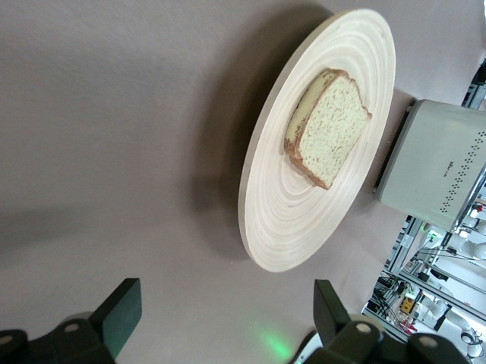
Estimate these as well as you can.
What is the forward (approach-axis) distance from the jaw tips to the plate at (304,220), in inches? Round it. 9 inches.
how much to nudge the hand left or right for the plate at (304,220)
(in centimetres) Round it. Right by 9 centimetres.
